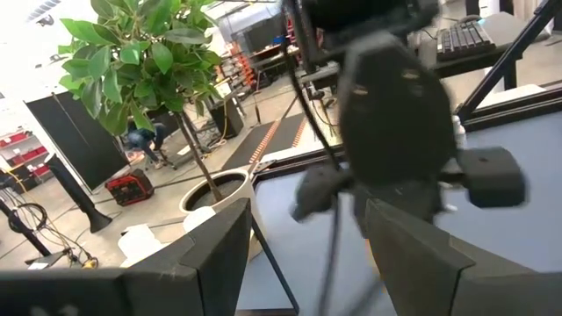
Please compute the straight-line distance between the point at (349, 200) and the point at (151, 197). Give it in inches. 145.4 in
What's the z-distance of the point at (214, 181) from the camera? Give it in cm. 57.0 cm
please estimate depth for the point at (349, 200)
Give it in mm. 571 mm
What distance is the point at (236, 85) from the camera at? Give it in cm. 531.7 cm
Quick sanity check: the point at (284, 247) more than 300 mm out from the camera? yes
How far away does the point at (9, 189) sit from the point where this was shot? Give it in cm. 274.1 cm
